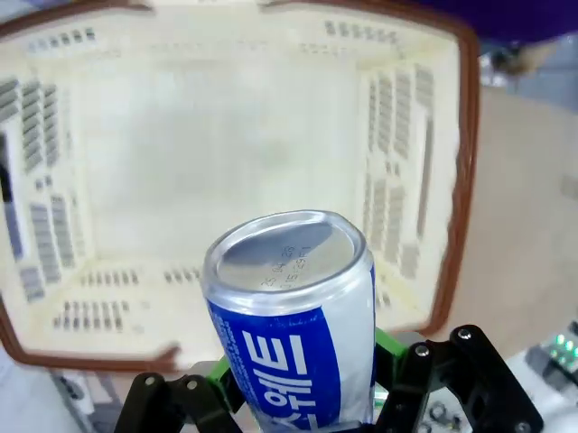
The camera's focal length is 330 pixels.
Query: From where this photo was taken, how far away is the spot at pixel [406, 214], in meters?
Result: 0.305 meters.
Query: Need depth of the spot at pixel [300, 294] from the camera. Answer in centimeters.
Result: 7.9 centimeters.
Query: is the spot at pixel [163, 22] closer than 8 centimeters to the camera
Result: No.
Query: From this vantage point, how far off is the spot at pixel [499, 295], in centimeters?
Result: 59.5 centimeters.
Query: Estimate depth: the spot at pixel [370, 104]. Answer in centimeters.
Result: 35.3 centimeters.
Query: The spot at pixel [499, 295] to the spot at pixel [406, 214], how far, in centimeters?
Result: 46.3 centimeters.
